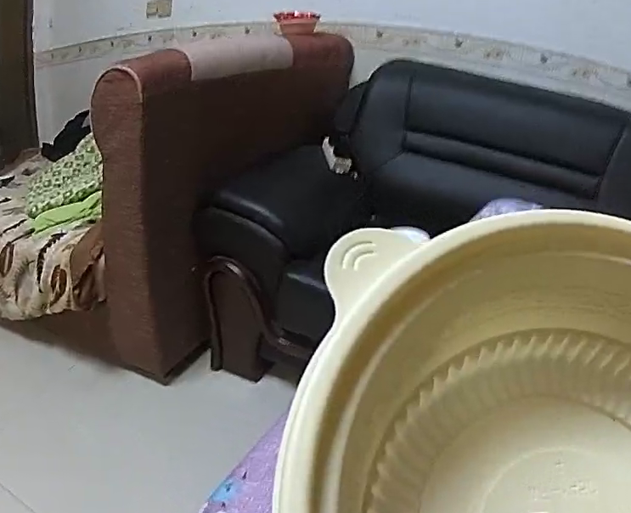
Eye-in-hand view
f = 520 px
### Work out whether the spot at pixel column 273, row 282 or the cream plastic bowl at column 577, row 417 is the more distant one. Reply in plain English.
Between the spot at pixel column 273, row 282 and the cream plastic bowl at column 577, row 417, the greater distance from the camera belongs to the spot at pixel column 273, row 282.

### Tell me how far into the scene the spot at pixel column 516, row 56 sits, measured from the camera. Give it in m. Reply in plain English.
The depth of the spot at pixel column 516, row 56 is 1.59m.

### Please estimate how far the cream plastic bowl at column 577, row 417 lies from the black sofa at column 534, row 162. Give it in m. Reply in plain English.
The segment joining the cream plastic bowl at column 577, row 417 and the black sofa at column 534, row 162 has a length of 1.46m.

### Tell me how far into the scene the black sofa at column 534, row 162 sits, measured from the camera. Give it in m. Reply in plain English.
Seen from the camera, the black sofa at column 534, row 162 lies at a depth of 1.43m.

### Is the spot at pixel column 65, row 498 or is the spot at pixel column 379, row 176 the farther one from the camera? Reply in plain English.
Checking the spot at pixel column 65, row 498 against the spot at pixel column 379, row 176, the farther from the camera turns out to be the spot at pixel column 379, row 176.

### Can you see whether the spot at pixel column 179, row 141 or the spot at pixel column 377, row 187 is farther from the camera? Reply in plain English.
Of the spot at pixel column 179, row 141 and the spot at pixel column 377, row 187, the more remote from the camera is the spot at pixel column 377, row 187.

